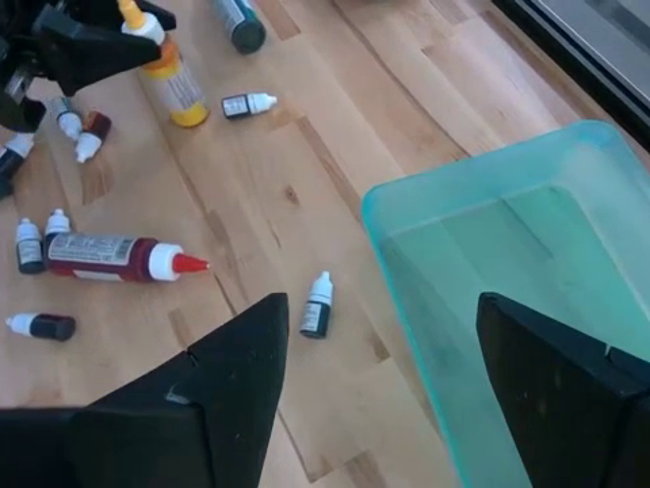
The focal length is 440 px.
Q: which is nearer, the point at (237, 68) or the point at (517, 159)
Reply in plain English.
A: Of the point at (237, 68) and the point at (517, 159), the lower depth value goes to the point at (517, 159).
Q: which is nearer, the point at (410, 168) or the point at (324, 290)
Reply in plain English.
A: Of the point at (410, 168) and the point at (324, 290), the lower depth value goes to the point at (324, 290).
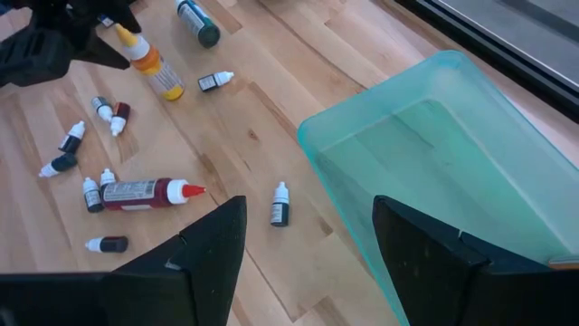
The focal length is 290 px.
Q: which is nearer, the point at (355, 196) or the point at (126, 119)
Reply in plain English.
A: Of the point at (355, 196) and the point at (126, 119), the lower depth value goes to the point at (355, 196).
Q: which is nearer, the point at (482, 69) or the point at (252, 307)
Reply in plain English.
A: Of the point at (482, 69) and the point at (252, 307), the lower depth value goes to the point at (252, 307).
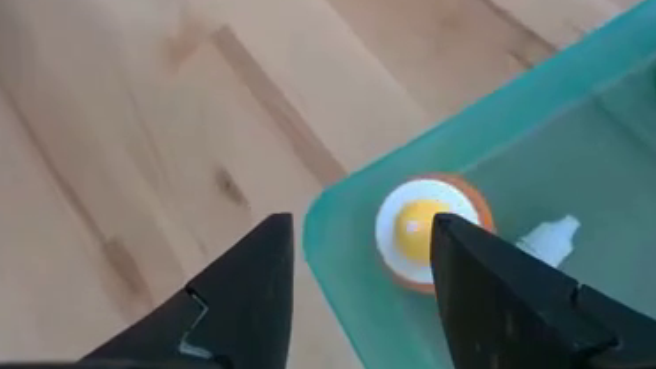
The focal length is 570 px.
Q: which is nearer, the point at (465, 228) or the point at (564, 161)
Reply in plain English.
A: Of the point at (465, 228) and the point at (564, 161), the lower depth value goes to the point at (465, 228).
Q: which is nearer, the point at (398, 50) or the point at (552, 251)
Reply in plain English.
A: Of the point at (398, 50) and the point at (552, 251), the lower depth value goes to the point at (552, 251).
